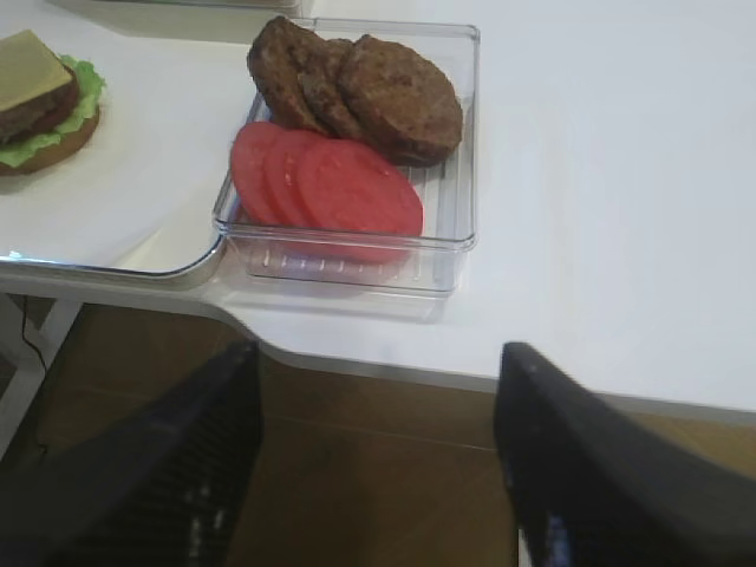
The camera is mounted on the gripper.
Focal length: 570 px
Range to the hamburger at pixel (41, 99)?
Looks like 357 mm.
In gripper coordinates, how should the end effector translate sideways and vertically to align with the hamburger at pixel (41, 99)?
Go 206 mm left and 31 mm up.
